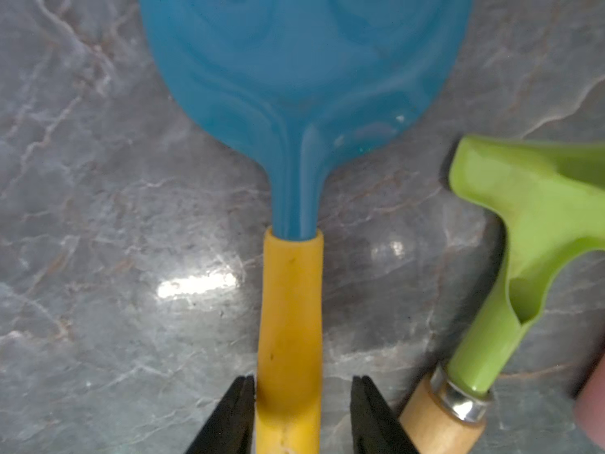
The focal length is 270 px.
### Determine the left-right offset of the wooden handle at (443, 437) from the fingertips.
right 50 mm

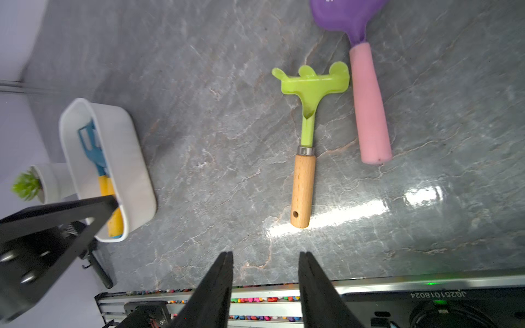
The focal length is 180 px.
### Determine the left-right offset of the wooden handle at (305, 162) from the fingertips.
right 44 mm

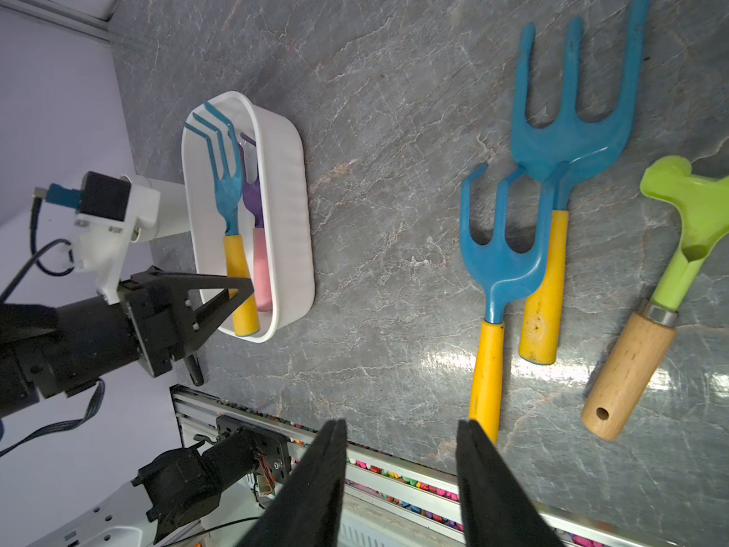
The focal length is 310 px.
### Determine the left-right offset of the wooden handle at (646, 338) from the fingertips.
right 147 mm

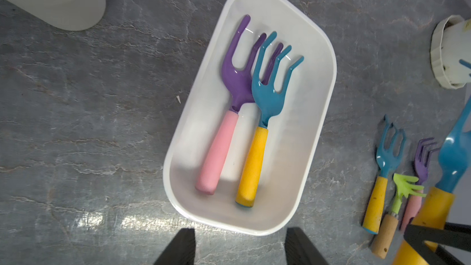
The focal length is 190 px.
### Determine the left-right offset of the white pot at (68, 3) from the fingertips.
left 129 mm

